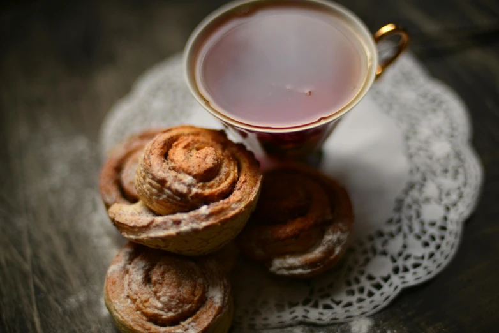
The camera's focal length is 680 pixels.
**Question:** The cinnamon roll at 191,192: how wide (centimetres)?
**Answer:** Approx. 6.5 centimeters.

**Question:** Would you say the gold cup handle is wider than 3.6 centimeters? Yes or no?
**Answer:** No.

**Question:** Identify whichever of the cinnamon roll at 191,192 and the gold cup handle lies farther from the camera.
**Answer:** The gold cup handle.

